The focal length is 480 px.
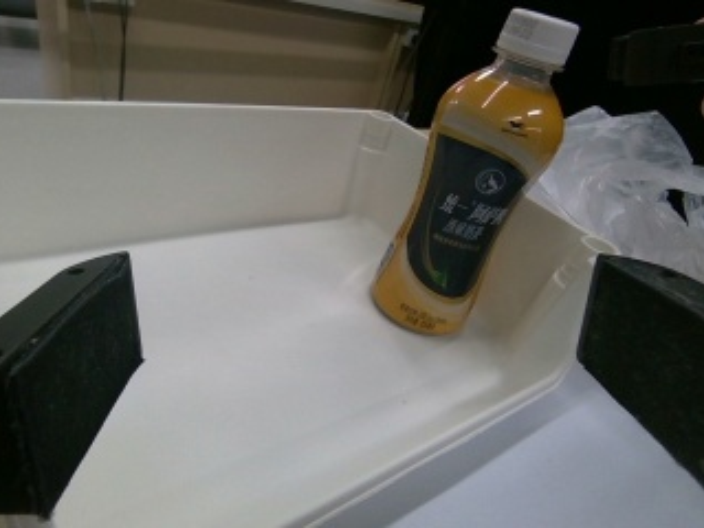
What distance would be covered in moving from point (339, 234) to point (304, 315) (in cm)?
9.6

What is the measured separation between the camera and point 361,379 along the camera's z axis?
24.0cm

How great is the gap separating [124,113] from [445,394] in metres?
0.220

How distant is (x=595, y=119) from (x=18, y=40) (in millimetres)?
3191

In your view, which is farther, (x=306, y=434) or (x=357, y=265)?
(x=357, y=265)

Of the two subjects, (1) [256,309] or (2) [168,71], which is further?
(2) [168,71]

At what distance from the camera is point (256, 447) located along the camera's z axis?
0.638 ft

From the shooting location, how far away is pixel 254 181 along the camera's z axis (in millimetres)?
309

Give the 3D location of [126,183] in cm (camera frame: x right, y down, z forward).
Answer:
(-12.7, -4.5, 25.8)

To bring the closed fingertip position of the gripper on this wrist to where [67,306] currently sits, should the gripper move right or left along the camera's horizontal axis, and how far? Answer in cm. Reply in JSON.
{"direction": "left", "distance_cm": 4.2}

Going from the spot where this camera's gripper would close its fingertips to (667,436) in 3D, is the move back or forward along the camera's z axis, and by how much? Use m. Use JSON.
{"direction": "back", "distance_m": 0.028}

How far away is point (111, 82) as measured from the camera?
1.343 m

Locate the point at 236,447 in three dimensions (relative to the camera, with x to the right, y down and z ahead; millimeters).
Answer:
(-48, 75, 192)

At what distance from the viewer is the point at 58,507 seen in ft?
0.507

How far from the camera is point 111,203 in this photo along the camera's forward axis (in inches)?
10.17

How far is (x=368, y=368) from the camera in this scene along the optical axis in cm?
24.6

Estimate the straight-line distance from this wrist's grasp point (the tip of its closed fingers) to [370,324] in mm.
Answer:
164

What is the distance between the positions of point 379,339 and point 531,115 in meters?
0.134

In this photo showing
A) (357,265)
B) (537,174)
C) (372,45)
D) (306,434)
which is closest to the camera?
(306,434)

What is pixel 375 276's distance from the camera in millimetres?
296

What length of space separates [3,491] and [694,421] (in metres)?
0.103

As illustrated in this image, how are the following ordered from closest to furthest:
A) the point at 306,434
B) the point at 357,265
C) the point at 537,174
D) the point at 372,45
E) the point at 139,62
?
the point at 306,434, the point at 537,174, the point at 357,265, the point at 139,62, the point at 372,45

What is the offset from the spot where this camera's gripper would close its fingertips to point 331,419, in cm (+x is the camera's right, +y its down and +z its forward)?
(-0.9, 6.3, 10.2)

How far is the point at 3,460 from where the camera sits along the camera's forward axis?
0.187 feet

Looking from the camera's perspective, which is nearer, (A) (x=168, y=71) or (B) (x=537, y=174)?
(B) (x=537, y=174)

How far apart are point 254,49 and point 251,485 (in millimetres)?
1604

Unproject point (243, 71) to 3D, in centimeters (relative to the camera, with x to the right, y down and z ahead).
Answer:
(-36.6, -64.3, 156.5)
